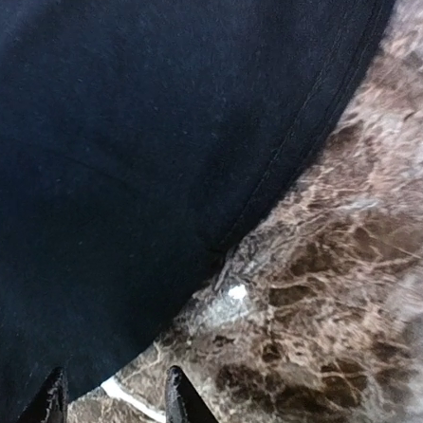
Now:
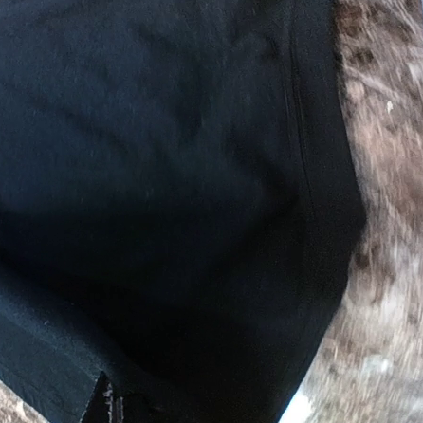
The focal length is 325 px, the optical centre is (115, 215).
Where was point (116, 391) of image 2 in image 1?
on the gripper
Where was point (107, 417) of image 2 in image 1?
on the gripper
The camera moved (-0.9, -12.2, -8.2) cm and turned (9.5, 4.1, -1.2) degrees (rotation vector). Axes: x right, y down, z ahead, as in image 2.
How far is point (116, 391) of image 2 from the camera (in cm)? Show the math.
Match in image 1: it moves with the camera, so can't triangulate
Depth by eye ~ 7.7 cm
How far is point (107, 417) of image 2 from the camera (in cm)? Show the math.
Match in image 1: it moves with the camera, so can't triangulate
Depth by eye ~ 6.6 cm
